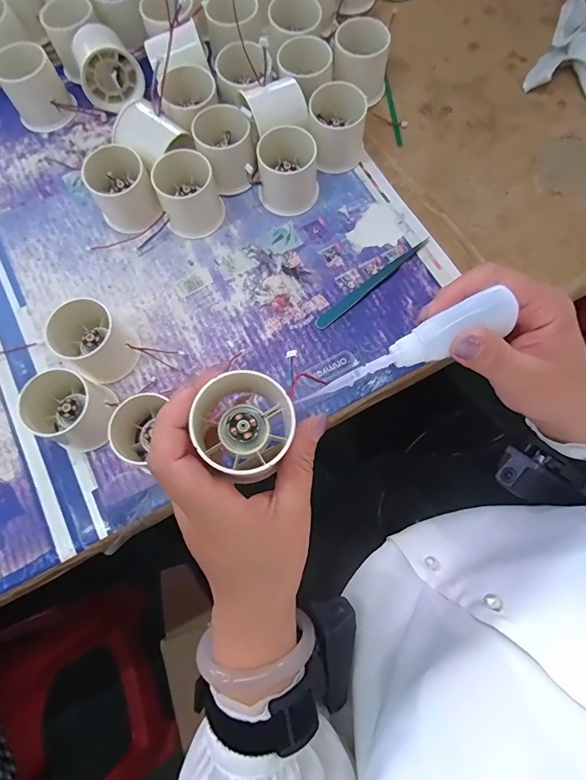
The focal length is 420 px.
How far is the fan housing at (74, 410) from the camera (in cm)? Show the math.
Opposite edges: (21, 390), (109, 423)
Real span across the line of sight ≈ 7.3 cm
Apparent span = √((109 - 21)² + (423 - 390)²) = 94 px
Depth = focal length × real span / apparent span = 420 × 7.3 / 94 = 32.6 cm
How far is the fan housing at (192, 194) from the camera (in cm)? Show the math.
Opposite edges: (172, 150), (203, 238)
Real span across the line of sight ≈ 8.4 cm
Apparent span = √((203 - 172)² + (238 - 150)²) = 93 px
Depth = focal length × real span / apparent span = 420 × 8.4 / 93 = 37.9 cm
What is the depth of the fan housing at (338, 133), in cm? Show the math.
Opposite edges: (338, 80), (338, 173)
Real span across the line of sight ≈ 8.6 cm
Apparent span = 173 - 80 = 93 px
Depth = focal length × real span / apparent span = 420 × 8.6 / 93 = 38.8 cm
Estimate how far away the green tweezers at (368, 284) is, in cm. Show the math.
Opposite edges: (316, 327), (427, 241)
Real span across the line of sight ≈ 12.4 cm
Apparent span = √((427 - 316)² + (327 - 241)²) = 140 px
Depth = focal length × real span / apparent span = 420 × 12.4 / 140 = 37.2 cm
